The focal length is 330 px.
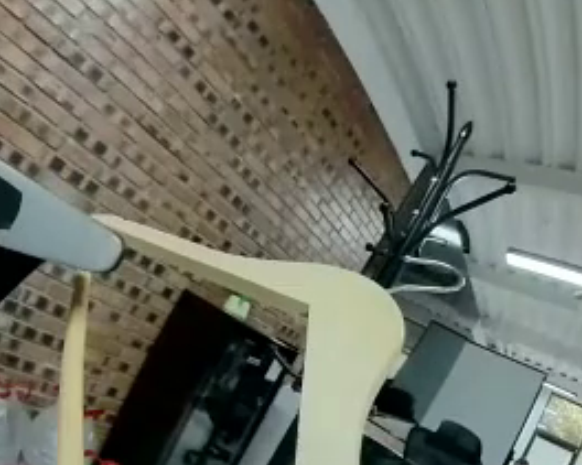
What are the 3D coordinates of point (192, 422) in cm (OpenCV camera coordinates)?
(-33.8, 59.5, 94.6)

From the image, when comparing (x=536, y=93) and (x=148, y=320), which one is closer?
(x=148, y=320)

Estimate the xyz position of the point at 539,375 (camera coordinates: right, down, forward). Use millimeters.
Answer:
(1505, 806, 1526)

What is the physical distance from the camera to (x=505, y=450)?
4.477 ft

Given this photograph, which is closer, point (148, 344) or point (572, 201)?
point (148, 344)

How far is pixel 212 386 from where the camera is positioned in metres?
0.988

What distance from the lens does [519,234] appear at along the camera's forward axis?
2.349 meters

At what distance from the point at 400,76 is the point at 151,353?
2.017m

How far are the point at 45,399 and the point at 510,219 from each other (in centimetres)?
301.2

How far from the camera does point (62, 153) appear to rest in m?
0.973

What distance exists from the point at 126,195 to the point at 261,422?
961mm

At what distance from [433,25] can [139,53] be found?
1.442m

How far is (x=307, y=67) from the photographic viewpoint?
1501 millimetres

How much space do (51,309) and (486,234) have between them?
3.048 meters

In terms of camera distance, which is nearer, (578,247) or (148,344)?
(148,344)

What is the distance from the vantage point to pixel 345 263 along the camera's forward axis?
6.242ft

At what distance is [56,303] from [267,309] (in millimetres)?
905

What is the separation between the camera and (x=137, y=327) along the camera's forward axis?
118.9cm

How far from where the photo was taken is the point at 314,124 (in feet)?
5.202

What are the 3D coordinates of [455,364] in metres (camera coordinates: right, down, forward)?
(1.029, 0.800, 1.782)

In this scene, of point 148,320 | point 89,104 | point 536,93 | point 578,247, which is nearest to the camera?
point 89,104

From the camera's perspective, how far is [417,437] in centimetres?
133.6

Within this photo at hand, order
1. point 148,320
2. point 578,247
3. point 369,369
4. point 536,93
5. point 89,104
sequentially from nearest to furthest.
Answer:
point 369,369 < point 89,104 < point 148,320 < point 536,93 < point 578,247
